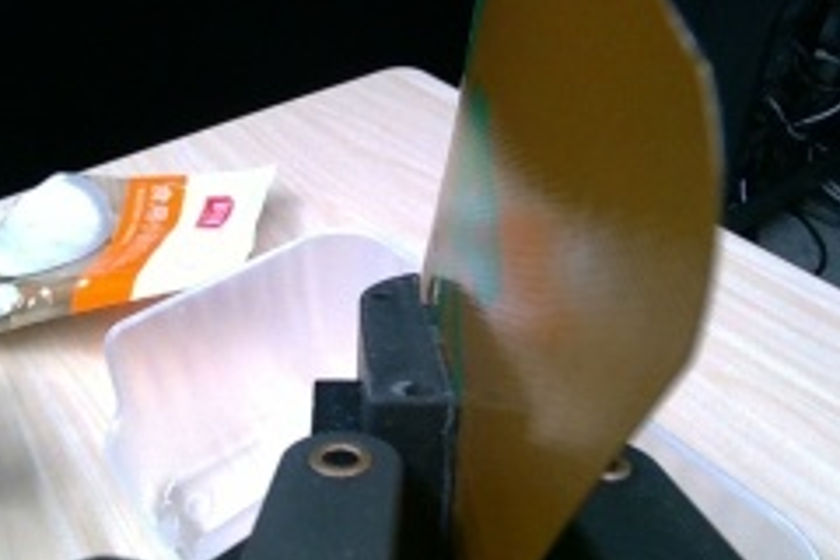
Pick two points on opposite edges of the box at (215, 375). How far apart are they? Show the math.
Physical size ≈ 14.2 cm
Opposite edges: (132, 493), (315, 236)
Apparent size = √((315 − 132)² + (493 − 236)²) = 315 px
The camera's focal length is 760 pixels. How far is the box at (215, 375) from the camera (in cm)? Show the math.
Depth = focal length × physical size ÷ apparent size = 760 × 14.2 ÷ 315 = 34.3 cm
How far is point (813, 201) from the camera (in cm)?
163.8
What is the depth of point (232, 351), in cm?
34.4
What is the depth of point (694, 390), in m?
0.381
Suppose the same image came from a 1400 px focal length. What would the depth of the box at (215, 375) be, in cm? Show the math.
Depth = focal length × physical size ÷ apparent size = 1400 × 14.2 ÷ 315 = 63.1 cm
